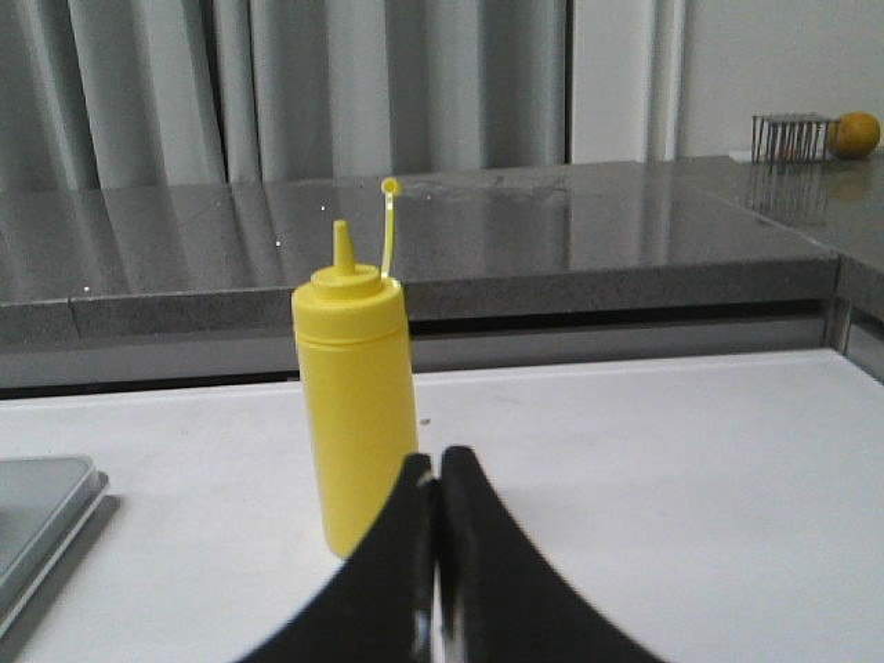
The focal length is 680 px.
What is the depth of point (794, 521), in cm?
41.7
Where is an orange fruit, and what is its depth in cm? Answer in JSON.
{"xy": [855, 133], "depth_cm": 102.5}
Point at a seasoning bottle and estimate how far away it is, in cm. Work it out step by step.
Position in the image: (357, 394)
Opposite edges: (300, 374), (411, 366)
Size in pixels = sqrt((411 - 300)**2 + (374 - 366)**2) = 111 px
True size ~ 6.0 cm
Depth = focal length * true size / size in pixels = 680 * 6.0 / 111 = 36.8 cm
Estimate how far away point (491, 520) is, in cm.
8.8
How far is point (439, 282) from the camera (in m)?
0.605
